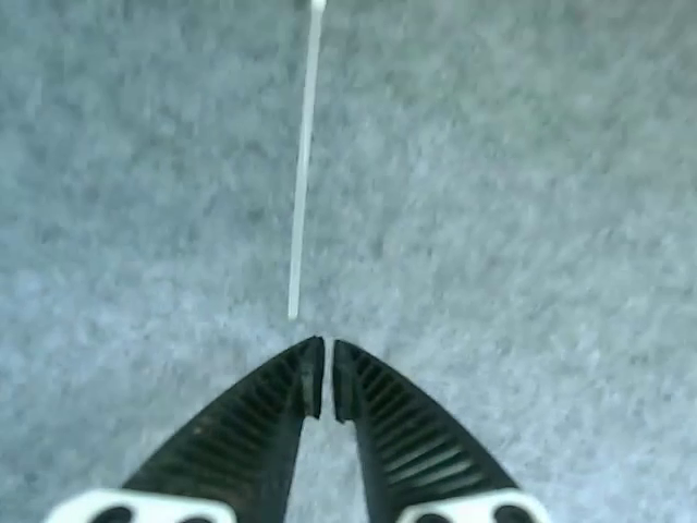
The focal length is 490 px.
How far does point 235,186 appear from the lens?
14.9 cm

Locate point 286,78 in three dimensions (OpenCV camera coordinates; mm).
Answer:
(-22, -55, 147)

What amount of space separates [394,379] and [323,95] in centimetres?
8.7

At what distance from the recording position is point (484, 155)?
152 mm

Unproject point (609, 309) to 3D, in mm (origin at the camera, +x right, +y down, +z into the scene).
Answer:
(80, 15, 159)

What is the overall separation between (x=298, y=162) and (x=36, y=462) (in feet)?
0.405

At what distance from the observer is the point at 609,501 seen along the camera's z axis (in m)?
0.164

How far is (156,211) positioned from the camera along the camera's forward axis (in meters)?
0.149

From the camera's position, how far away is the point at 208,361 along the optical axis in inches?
6.02

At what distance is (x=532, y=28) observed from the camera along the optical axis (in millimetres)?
150

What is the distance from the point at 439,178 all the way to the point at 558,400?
0.082m

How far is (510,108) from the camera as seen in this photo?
152mm

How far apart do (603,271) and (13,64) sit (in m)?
0.190

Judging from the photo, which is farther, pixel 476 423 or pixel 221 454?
pixel 476 423

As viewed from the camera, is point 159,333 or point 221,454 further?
point 159,333

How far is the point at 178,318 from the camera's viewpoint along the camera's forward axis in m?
0.151
